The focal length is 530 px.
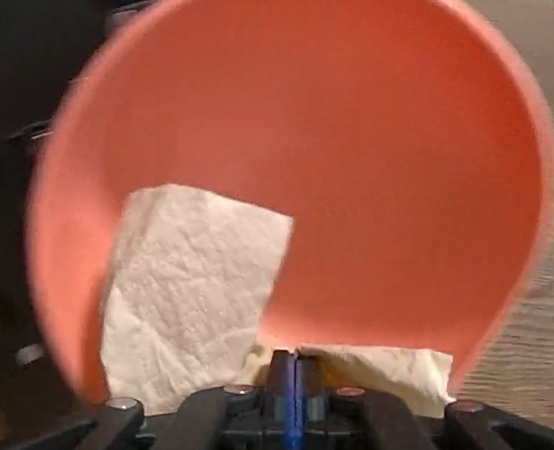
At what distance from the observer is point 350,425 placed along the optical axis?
0.10 m

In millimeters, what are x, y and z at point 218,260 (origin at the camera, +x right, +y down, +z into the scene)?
(-15, 9, 139)

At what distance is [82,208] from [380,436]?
0.372 ft

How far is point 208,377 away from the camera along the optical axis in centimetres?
13.8

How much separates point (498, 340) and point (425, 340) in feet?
0.31

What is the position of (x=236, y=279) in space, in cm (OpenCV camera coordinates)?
(-1.0, 1.4, 14.0)

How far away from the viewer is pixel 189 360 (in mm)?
137

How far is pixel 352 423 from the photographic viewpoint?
0.322 ft

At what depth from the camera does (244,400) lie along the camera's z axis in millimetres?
103

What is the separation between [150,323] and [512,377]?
20.6 cm

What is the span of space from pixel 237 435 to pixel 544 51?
36.9 centimetres

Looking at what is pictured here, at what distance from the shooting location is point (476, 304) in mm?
188

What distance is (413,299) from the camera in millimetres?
198

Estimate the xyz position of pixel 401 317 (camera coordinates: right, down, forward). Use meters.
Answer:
(0.047, 0.035, 0.200)

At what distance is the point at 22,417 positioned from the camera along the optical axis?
20.8cm

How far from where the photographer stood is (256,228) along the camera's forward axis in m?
0.14
